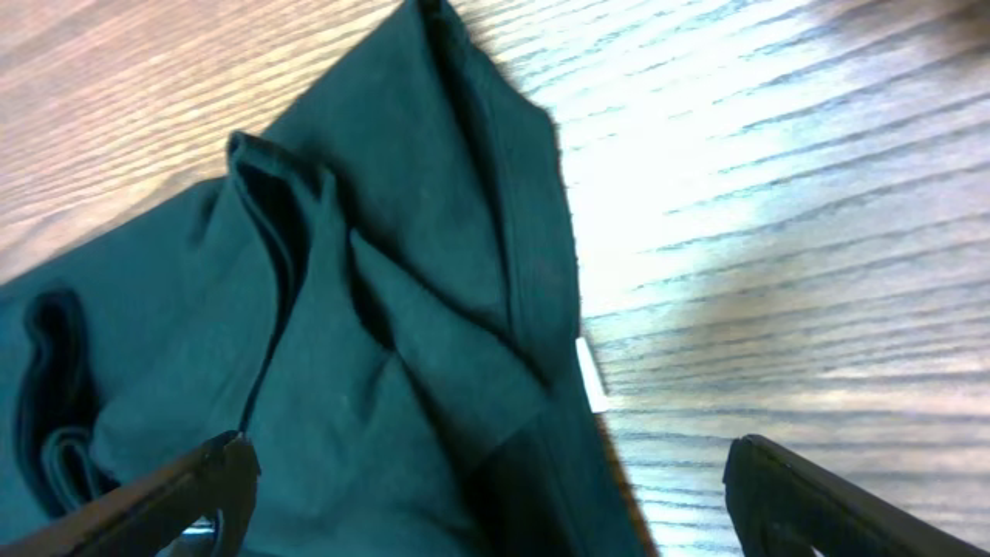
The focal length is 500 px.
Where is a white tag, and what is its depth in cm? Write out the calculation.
Position in the image: (585, 362)
Endpoints: (578, 340), (602, 412)
Span in the image = sqrt((602 - 578)^2 + (412 - 340)^2) = 76 px
Actual span ≈ 2.6 cm
Depth = focal length * actual span / span in the image = 500 * 2.6 / 76 = 17.1 cm
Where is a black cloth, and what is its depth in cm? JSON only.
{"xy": [345, 263], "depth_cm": 19.1}
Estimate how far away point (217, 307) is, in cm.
22.0
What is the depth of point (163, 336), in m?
0.241
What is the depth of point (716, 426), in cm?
16.0
